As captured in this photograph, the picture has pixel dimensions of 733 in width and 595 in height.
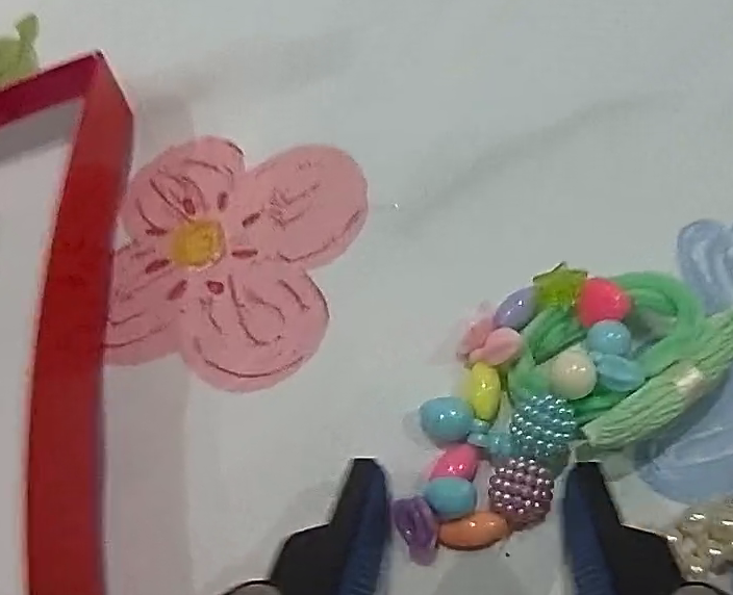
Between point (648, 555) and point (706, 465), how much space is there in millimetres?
53

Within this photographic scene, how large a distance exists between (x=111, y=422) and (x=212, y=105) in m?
0.099

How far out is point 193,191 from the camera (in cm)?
17.5

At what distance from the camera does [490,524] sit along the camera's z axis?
122 mm

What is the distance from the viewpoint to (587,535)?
3.73 inches

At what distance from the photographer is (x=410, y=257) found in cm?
15.6

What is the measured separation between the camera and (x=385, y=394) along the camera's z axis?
0.463ft

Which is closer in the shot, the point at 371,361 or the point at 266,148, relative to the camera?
the point at 371,361

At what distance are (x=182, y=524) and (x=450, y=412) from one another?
6.4 centimetres

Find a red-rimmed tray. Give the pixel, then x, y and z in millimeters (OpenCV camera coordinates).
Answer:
(82, 216), at (-73, -20, 152)

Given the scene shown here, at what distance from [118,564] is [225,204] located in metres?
0.096

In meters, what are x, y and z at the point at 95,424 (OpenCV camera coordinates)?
(-0.064, 0.029, 0.139)

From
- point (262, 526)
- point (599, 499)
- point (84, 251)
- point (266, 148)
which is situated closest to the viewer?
point (599, 499)

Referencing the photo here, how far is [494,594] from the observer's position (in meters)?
0.117

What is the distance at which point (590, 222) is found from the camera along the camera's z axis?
0.510 feet

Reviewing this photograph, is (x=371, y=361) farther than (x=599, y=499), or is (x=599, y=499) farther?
(x=371, y=361)

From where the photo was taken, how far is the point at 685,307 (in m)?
0.127

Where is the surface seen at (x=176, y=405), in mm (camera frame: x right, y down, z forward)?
(-45, 25, 146)
